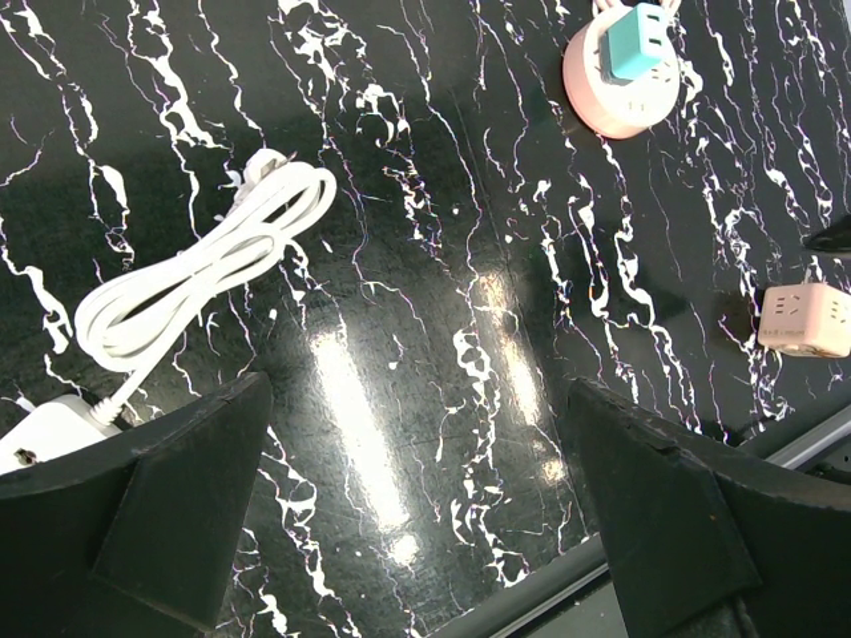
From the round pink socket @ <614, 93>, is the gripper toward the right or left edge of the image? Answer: left
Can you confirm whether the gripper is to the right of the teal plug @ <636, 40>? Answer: No
